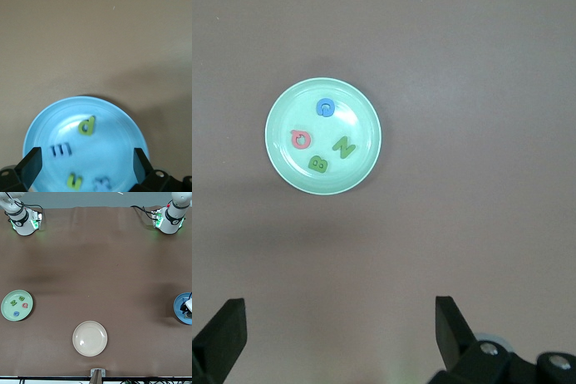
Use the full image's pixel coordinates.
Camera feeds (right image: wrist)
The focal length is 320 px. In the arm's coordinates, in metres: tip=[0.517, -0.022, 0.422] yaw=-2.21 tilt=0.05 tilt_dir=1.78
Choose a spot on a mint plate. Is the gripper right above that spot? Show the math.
Mint plate: pixel (281, 109)
Going straight down, the gripper lands at: (362, 182)
Error right in the picture ≈ -0.135 m
Error up in the picture ≈ 0.129 m
Picture right, in the arm's axes = (cos(yaw), sin(yaw)) = (cos(-2.21), sin(-2.21)) = (-0.597, -0.803)
Picture up, in the arm's axes = (-sin(yaw), cos(yaw)) = (0.803, -0.597)
Move = error right · picture right + error up · picture up = -0.135 · (-0.597, -0.803) + 0.129 · (0.803, -0.597) = (0.184, 0.031) m
Target = tip + move = (0.517, -0.022) + (0.184, 0.031) = (0.701, 0.009) m
Distance to move = √(0.184² + 0.031²) = 0.187 m
Lined up (within 0.02 m)? 0.187 ≥ 0.02, so no
